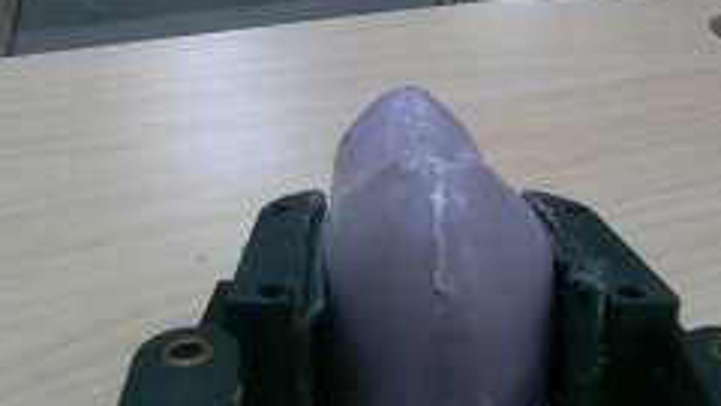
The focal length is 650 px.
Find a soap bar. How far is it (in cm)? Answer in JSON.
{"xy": [434, 338], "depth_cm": 7.2}
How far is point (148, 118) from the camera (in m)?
0.381
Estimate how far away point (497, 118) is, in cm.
39.1
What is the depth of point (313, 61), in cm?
43.4
